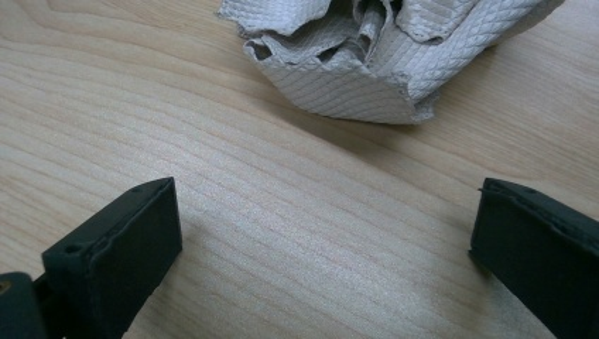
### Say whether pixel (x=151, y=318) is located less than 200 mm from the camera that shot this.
Yes

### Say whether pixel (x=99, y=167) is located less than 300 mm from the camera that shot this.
Yes

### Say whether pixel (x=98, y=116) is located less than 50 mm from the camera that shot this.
No

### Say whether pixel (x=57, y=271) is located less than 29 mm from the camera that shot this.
No

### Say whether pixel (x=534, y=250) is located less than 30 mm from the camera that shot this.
No

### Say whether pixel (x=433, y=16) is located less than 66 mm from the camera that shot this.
No

